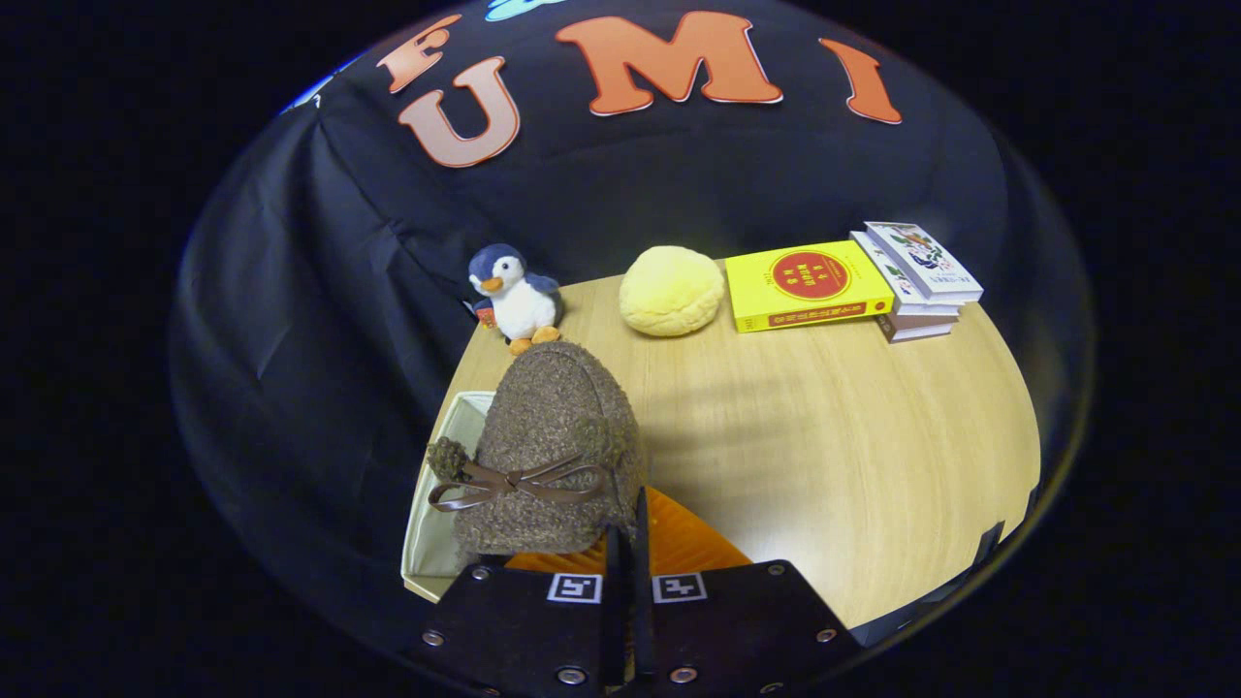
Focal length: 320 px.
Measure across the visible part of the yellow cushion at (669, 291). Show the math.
Real size ~ 16.8 cm
Edges: (619, 291), (726, 291)
Apparent size = 726 - 619 = 107 px
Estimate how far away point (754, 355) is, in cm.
45.8
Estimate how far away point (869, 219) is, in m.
0.49
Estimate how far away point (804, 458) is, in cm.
34.1
